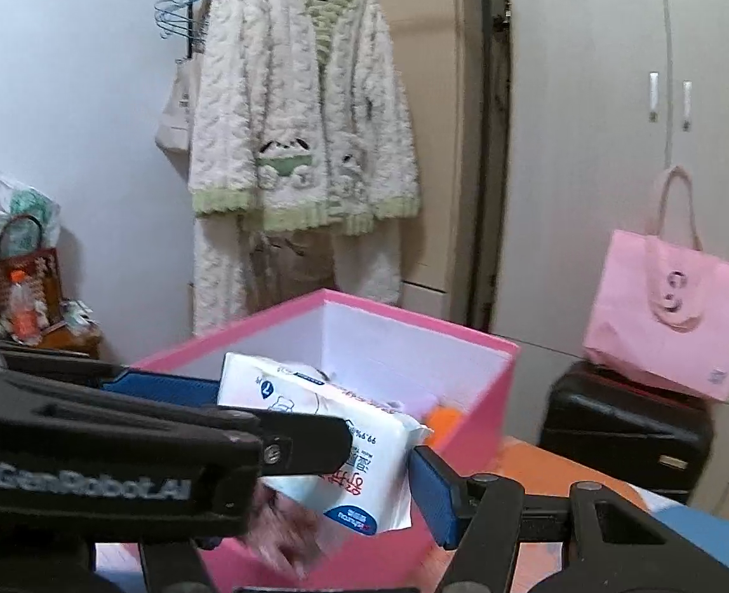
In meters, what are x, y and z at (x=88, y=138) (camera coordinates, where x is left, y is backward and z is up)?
(0.784, -1.161, 0.485)

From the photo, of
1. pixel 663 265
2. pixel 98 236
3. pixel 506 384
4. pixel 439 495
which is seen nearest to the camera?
pixel 439 495

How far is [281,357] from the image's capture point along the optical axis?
1.429 ft

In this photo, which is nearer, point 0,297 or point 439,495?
point 439,495

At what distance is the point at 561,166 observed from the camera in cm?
91.5

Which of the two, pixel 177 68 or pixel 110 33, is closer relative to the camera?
pixel 110 33

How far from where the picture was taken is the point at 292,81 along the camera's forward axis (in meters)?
0.901

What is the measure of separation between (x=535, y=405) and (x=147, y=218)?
1242 mm

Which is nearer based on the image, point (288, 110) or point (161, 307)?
point (288, 110)

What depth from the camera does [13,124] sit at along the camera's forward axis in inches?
38.20

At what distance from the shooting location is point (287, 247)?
1453 mm

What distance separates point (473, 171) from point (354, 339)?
2.874 feet

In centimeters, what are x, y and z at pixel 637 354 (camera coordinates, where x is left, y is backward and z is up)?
(-50.5, -76.6, -9.2)

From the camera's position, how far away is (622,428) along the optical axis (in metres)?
0.737

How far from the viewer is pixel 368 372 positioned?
465 mm

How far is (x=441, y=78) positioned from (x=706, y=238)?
0.729m

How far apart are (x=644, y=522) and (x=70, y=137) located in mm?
1459

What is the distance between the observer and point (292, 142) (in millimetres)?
923

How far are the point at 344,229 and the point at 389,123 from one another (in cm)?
27.8

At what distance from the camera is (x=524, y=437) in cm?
109.2

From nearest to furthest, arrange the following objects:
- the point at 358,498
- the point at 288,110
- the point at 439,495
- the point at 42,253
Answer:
the point at 439,495 → the point at 358,498 → the point at 288,110 → the point at 42,253

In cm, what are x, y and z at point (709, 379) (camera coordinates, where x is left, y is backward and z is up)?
(-62.9, -68.1, -12.6)

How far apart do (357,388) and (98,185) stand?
45.66 inches
